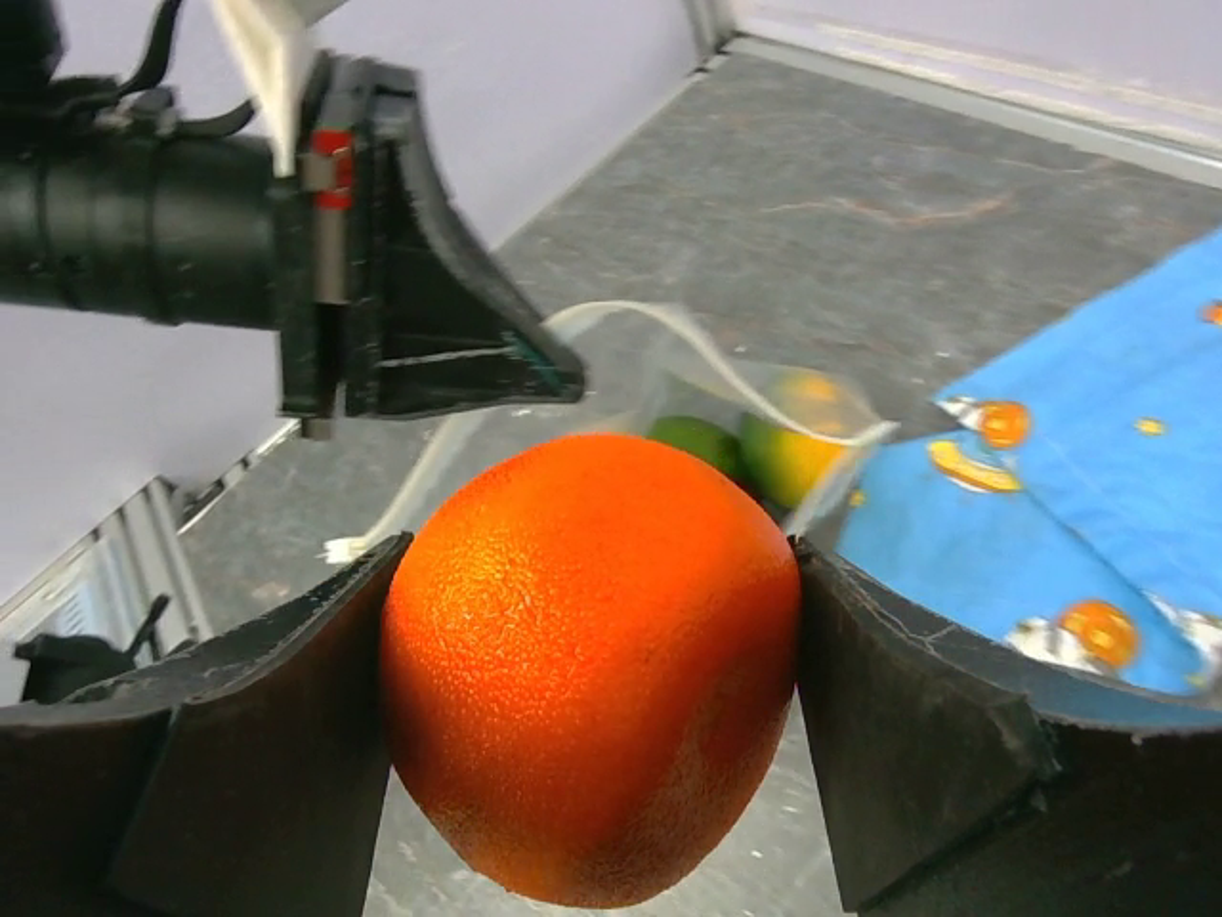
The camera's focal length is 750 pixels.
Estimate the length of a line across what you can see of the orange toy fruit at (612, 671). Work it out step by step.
Real size: about 6.5 cm
Edge pixels: (380, 656), (793, 684)
Size in the image = sqrt((793 - 380)^2 + (684 - 656)^2) = 414 px
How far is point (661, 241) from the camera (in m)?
0.62
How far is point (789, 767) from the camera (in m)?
0.38
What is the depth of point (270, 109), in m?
0.18
